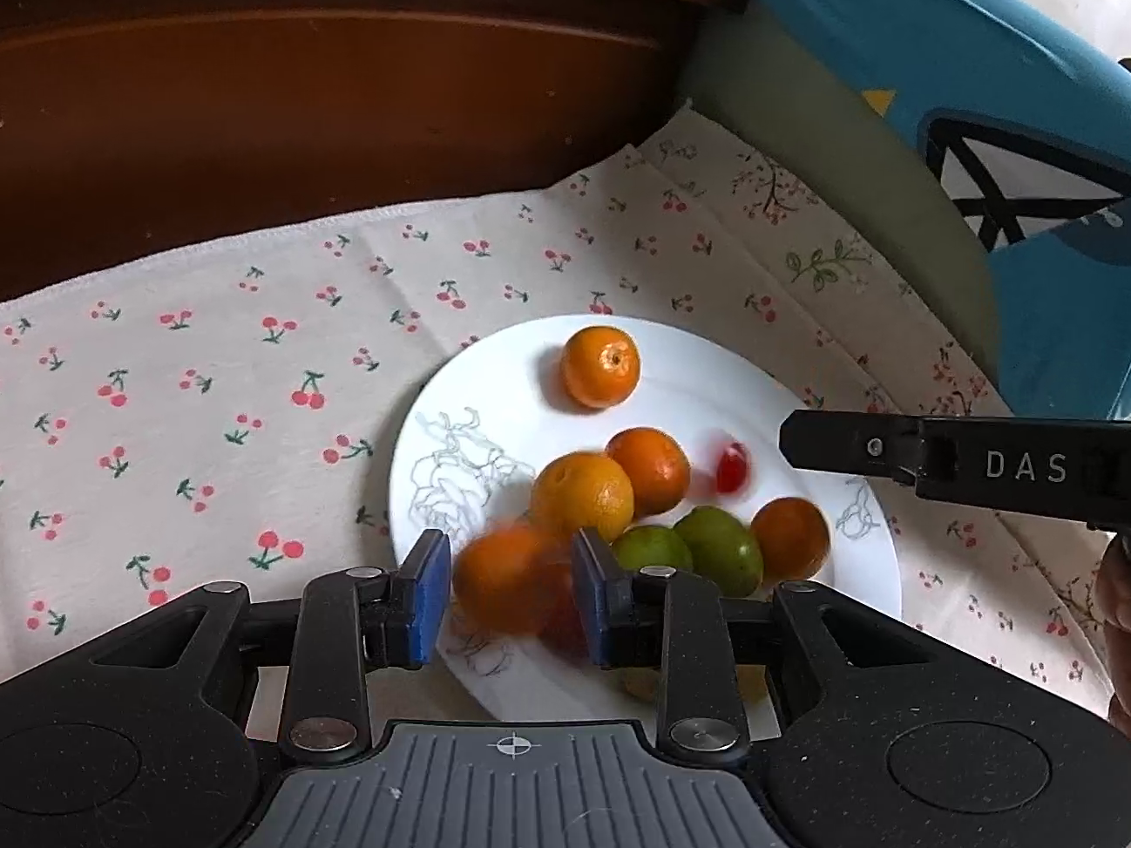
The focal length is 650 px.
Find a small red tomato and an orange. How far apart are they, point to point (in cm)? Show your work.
Small red tomato: pixel (734, 468), depth: about 26.2 cm
Orange: pixel (599, 365), depth: about 25.2 cm
Difference across the image: about 7.3 cm
Depth difference = 26.2 - 25.2 = 1.0 cm
Straight-line distance = sqrt(difference across the image^2 + depth difference^2) = sqrt(7.3^2 + 1.0^2) = 7.4 cm
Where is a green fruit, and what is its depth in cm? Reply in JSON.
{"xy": [724, 550], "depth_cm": 20.6}
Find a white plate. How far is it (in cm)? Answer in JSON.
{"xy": [492, 417], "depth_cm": 24.5}
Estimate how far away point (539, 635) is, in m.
0.186
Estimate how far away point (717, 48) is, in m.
0.352
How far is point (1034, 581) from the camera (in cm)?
23.5
